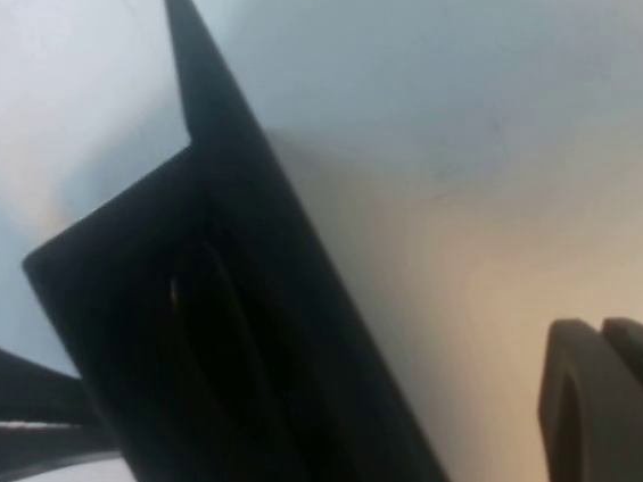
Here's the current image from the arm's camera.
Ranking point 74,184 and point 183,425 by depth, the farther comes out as point 74,184.
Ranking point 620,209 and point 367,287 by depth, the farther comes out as point 367,287.
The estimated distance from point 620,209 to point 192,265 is 4 in.
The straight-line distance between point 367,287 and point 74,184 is 4 in.
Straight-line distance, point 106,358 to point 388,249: 3 in.
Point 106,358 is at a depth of 7 in.
